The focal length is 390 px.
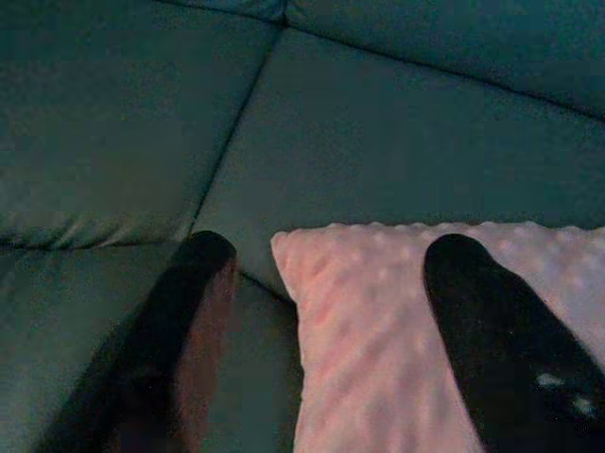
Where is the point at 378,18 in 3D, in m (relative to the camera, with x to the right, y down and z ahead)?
(0.070, -0.211, 0.387)

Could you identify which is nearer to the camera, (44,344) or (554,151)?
(44,344)

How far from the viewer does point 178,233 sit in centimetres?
29.9

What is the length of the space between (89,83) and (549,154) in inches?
16.21

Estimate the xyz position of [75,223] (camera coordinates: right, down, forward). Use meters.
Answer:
(-0.177, -0.004, 0.291)

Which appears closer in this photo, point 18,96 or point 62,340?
point 62,340

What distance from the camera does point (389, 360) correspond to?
18.0cm

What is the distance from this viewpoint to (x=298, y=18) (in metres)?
0.42

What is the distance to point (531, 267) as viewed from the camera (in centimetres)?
23.1

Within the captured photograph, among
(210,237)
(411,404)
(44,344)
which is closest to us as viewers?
(210,237)

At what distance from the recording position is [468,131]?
351 millimetres

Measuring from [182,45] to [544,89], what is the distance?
0.36 m

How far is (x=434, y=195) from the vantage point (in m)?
0.32

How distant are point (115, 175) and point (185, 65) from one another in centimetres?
12.8

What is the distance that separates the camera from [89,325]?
25.4 cm

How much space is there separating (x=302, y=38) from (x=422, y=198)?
224 millimetres

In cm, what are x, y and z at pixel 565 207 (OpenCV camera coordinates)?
(21.3, -1.7, 32.0)

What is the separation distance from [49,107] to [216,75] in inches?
5.65

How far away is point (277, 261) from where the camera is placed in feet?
0.90

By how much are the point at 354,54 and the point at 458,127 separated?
0.13 metres

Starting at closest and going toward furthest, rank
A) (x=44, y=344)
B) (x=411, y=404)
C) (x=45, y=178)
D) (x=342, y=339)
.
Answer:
1. (x=411, y=404)
2. (x=342, y=339)
3. (x=44, y=344)
4. (x=45, y=178)

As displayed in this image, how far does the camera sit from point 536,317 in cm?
6.7

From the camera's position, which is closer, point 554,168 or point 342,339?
point 342,339
